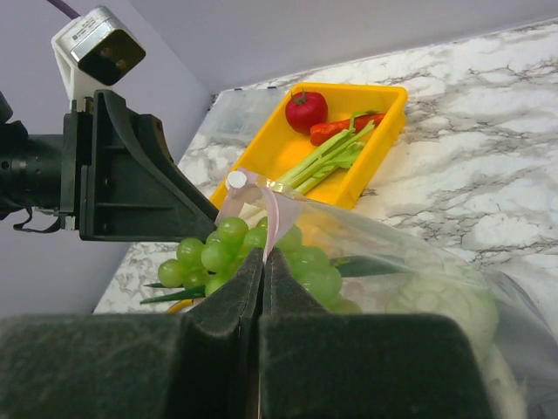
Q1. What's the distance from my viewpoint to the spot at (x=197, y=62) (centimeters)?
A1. 92.0 cm

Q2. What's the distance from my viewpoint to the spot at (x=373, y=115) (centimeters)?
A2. 56.7 cm

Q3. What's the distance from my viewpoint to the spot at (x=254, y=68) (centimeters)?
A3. 86.9 cm

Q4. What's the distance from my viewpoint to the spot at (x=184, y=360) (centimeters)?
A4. 3.8 cm

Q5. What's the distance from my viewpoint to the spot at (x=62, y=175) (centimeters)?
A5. 22.0 cm

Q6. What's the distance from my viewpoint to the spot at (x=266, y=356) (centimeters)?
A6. 3.2 cm

